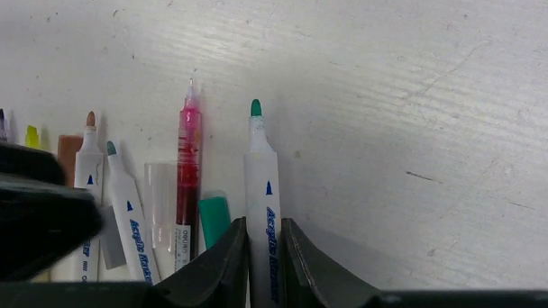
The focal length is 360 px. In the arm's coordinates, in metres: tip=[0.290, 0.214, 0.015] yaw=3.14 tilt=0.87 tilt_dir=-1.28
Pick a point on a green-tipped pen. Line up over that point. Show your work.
Green-tipped pen: at (261, 155)
Going straight down, the gripper lands at: (267, 210)
Error right in the image ≈ 0.006 m
Error up in the image ≈ 0.025 m
Image right, in the arm's axes = (cos(yaw), sin(yaw)) = (cos(3.14), sin(3.14)) = (-1.000, 0.002)
Image up, in the arm's axes = (-sin(yaw), cos(yaw)) = (-0.002, -1.000)
Move = error right × image right + error up × image up = 0.006 × (-1.000, 0.002) + 0.025 × (-0.002, -1.000) = (-0.006, -0.025) m
New position = tip + move = (0.290, 0.214) + (-0.006, -0.025) = (0.284, 0.189) m
Distance to move = √((-0.006)² + (-0.025)²) = 0.026 m
Lined up before the move (within 0.02 m)? 0.026 ≥ 0.02, so no
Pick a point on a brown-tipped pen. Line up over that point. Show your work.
Brown-tipped pen: at (89, 165)
Going straight down, the gripper lands at: (267, 210)
Error right in the image ≈ -0.091 m
Error up in the image ≈ 0.019 m
Image right, in the arm's axes = (cos(yaw), sin(yaw)) = (cos(3.14), sin(3.14)) = (-1.000, 0.002)
Image up, in the arm's axes = (-sin(yaw), cos(yaw)) = (-0.002, -1.000)
Move = error right × image right + error up × image up = -0.091 × (-1.000, 0.002) + 0.019 × (-0.002, -1.000) = (0.091, -0.019) m
New position = tip + move = (0.290, 0.214) + (0.091, -0.019) = (0.381, 0.195) m
Distance to move = √(0.091² + (-0.019)²) = 0.093 m
Lined up before the move (within 0.02 m)? 0.093 ≥ 0.02, so no
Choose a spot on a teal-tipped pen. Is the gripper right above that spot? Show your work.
Teal-tipped pen: at (126, 209)
Going straight down, the gripper lands at: (267, 210)
Error right in the image ≈ -0.072 m
Error up in the image ≈ -0.002 m
Image right, in the arm's axes = (cos(yaw), sin(yaw)) = (cos(3.14), sin(3.14)) = (-1.000, 0.002)
Image up, in the arm's axes = (-sin(yaw), cos(yaw)) = (-0.002, -1.000)
Move = error right × image right + error up × image up = -0.072 × (-1.000, 0.002) + (-0.002) × (-0.002, -1.000) = (0.072, 0.002) m
New position = tip + move = (0.290, 0.214) + (0.072, 0.002) = (0.362, 0.216) m
Distance to move = √(0.072² + 0.002²) = 0.072 m
Lined up (within 0.02 m)? 0.072 ≥ 0.02, so no
